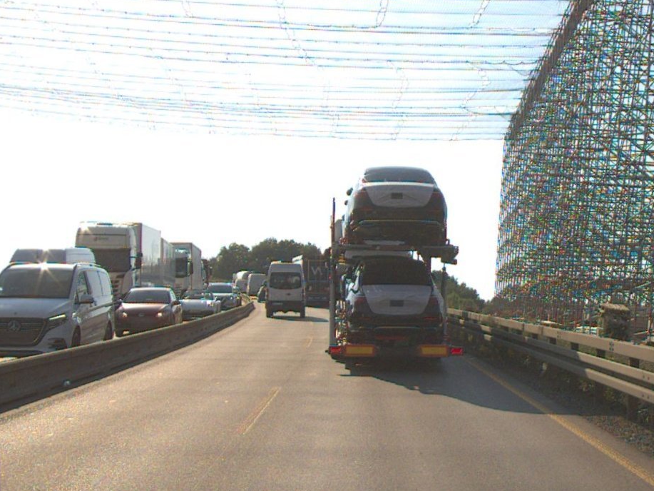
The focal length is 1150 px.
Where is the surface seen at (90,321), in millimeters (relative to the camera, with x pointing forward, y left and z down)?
(23358, 4709, 1450)

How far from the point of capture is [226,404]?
15.2 m

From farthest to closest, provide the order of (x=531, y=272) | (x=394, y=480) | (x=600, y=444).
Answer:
1. (x=531, y=272)
2. (x=600, y=444)
3. (x=394, y=480)

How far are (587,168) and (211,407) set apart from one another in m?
44.8

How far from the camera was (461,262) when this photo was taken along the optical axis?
22625 millimetres

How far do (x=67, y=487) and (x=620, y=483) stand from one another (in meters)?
4.28

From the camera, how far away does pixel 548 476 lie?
31.0 ft

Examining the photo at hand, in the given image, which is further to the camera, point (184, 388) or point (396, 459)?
point (184, 388)

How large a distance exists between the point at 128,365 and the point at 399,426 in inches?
421

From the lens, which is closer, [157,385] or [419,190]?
[157,385]

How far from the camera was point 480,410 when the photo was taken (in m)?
14.6

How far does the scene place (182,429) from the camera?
12.4 m

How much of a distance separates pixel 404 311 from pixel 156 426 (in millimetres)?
8835

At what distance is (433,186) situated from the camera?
2102 centimetres

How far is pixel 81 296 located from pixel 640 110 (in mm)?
27670

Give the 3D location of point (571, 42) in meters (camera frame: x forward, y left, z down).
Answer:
(59.56, -12.74, -10.08)

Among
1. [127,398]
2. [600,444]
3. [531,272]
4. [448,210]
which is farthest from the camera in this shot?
[531,272]

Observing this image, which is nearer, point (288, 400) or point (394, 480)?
point (394, 480)

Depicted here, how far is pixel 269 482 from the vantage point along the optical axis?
9.04 m

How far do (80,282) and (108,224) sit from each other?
24.5 meters

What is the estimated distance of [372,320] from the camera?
2072 cm

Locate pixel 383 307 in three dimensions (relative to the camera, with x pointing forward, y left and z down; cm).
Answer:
(2088, -103, 106)

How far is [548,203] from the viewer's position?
220 feet
